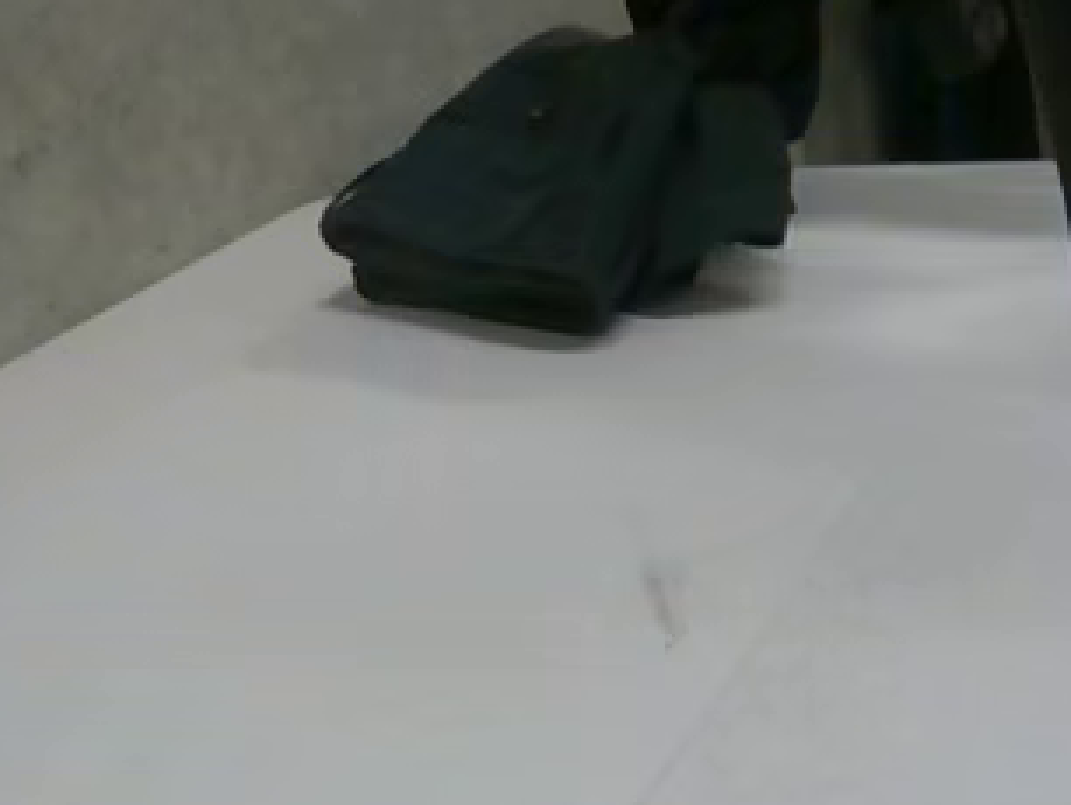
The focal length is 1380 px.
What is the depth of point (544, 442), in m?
0.541
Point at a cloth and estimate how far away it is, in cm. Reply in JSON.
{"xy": [575, 183], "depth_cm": 66.0}
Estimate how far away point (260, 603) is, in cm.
47.5
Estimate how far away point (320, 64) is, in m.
1.025
